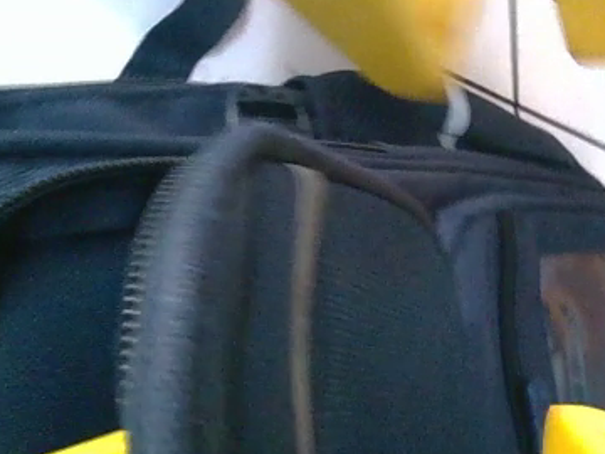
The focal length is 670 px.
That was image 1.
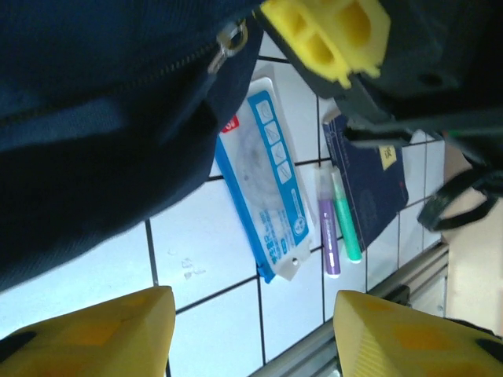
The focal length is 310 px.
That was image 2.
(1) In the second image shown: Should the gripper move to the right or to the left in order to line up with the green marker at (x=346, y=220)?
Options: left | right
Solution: right
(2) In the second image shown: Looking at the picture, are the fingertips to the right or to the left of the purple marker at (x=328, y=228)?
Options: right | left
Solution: left
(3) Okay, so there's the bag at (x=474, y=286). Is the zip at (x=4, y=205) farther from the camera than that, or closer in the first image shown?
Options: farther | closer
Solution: closer
